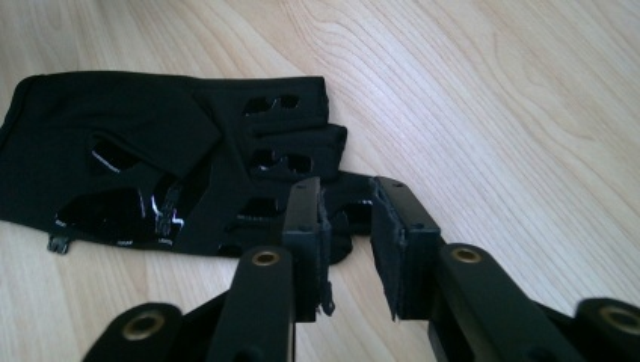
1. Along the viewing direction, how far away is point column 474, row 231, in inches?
6 in.
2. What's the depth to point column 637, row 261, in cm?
15 cm.
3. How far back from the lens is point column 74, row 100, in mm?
183 mm.
